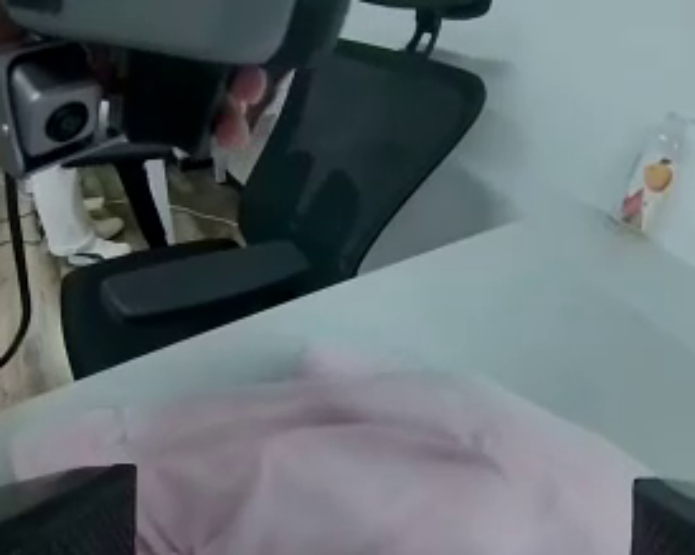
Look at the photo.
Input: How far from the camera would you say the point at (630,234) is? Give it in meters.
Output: Around 0.602 meters.
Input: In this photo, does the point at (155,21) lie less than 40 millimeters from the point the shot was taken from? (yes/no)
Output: no
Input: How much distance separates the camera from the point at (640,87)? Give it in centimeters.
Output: It's roughly 54.7 centimeters from the lens.
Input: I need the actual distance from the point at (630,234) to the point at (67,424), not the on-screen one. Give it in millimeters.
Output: Best guess: 834 millimeters.
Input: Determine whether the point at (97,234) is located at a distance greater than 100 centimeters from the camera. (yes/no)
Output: yes
